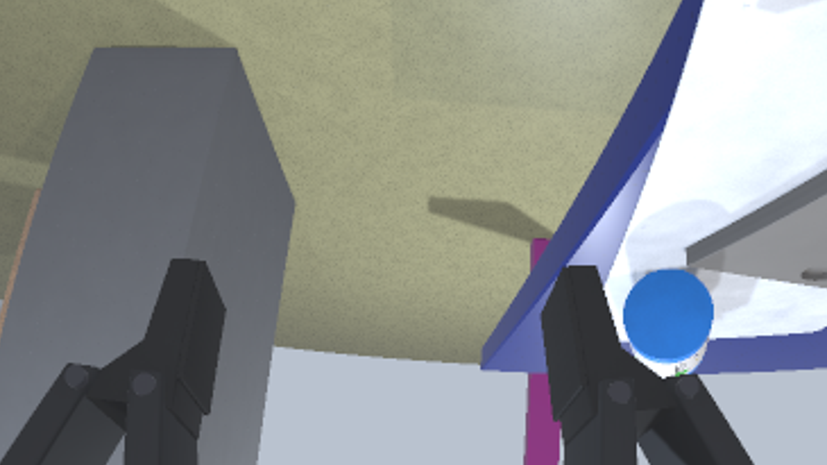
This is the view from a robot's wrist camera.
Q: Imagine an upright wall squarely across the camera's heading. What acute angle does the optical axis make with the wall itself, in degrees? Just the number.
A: 69
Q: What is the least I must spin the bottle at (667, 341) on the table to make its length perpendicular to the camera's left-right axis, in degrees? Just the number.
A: 25
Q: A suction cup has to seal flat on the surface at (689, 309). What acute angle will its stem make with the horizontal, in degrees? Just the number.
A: 0
